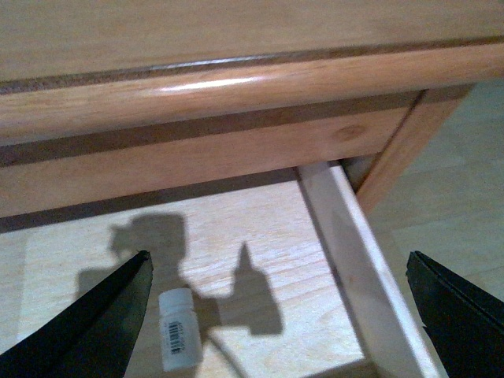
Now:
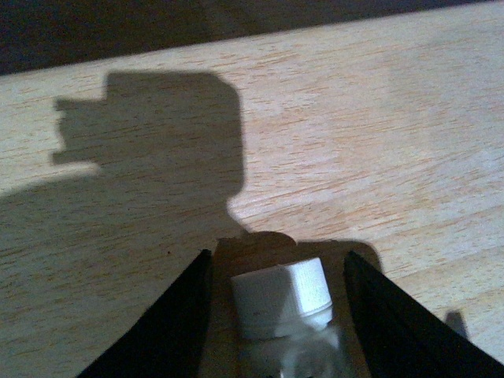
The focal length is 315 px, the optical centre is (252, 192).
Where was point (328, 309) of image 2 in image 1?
[190, 304]
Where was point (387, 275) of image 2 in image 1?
on the gripper
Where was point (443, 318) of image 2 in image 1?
on the gripper
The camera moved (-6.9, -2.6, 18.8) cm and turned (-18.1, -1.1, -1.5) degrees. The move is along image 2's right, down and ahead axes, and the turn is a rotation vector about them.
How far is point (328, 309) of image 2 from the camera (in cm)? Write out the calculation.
Same point in image 1: (190, 304)
Lens distortion: small
Without the rotation = (190, 304) rotated by (18.1, 1.1, 1.5) degrees = (198, 198)
Disparity in x = 198 - 328 = -130 px
Pixels from centre = 198 - 252 = -54 px
Depth = (focal length * move right - pixels from centre * move ahead) / disparity = (315 * (-6.9) - (-54) * 18.8) / (-130) = (-2173.5 - (-1015.2)) / (-130) = -1158.3 / (-130) = 8.9 cm
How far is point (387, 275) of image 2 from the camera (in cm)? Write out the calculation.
Same point in image 1: it moves with the camera, so can't triangulate
Estimated depth ~ 8.2 cm
